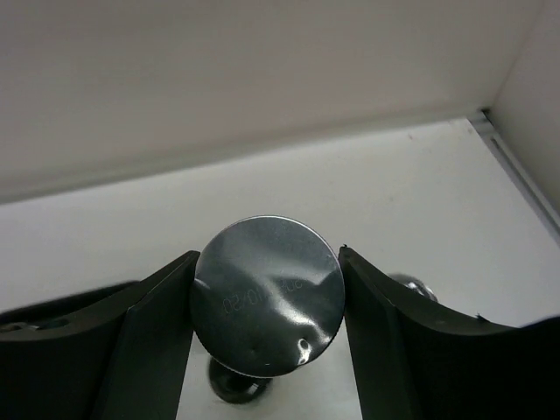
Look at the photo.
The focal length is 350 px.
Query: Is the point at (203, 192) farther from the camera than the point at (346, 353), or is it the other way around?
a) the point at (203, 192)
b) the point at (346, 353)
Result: a
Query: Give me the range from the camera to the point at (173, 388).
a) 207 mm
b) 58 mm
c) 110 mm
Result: c
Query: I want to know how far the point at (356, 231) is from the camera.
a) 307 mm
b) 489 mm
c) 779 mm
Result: b
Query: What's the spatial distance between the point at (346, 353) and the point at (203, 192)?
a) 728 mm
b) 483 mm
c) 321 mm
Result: c
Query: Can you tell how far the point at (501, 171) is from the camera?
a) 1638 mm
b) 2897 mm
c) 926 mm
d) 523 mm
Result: d
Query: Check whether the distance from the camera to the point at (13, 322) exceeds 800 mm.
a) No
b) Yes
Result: a
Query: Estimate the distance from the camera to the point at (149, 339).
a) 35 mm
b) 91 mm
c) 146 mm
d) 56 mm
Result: b
